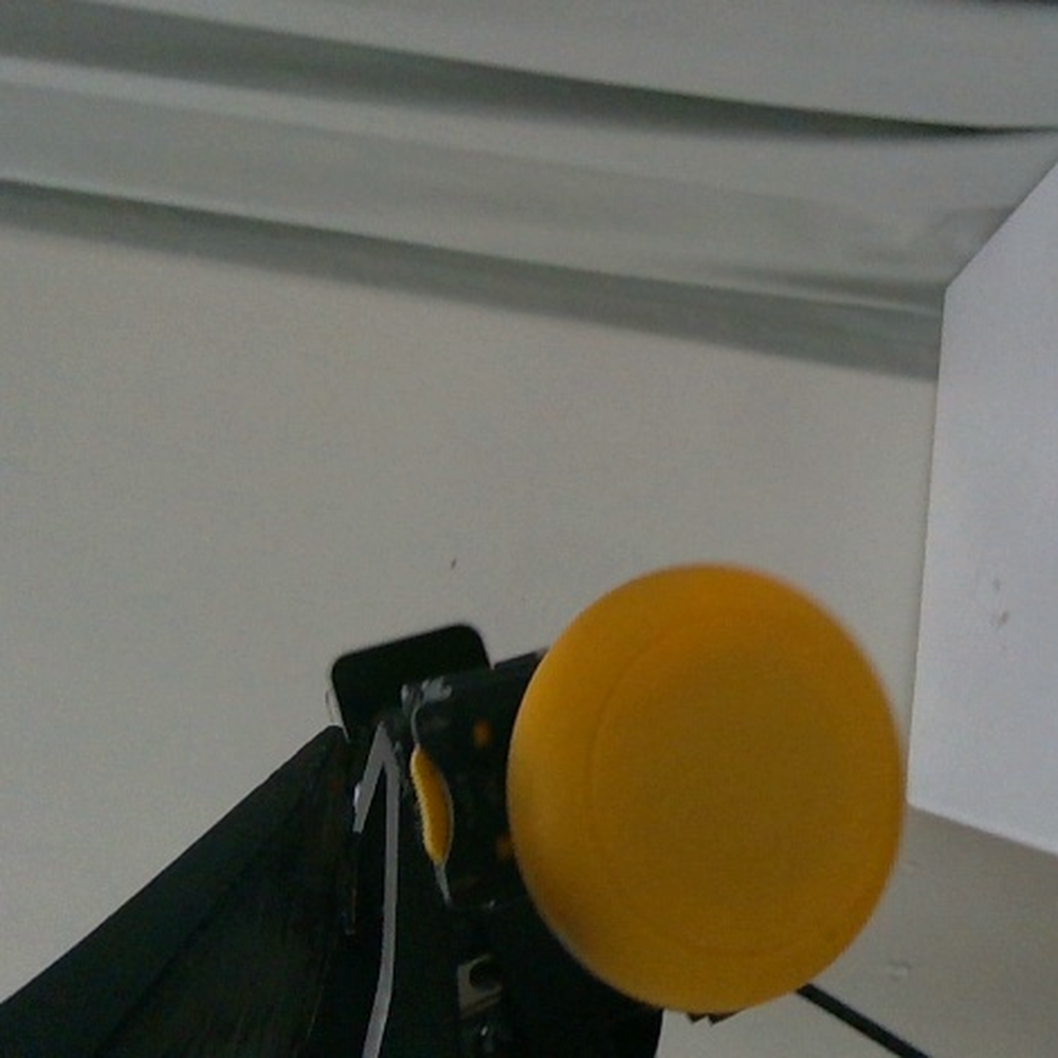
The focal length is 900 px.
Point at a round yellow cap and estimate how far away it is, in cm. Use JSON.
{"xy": [701, 776], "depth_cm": 8.0}
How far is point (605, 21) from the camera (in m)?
0.52
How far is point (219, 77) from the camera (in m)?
0.60
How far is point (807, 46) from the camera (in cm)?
53.4
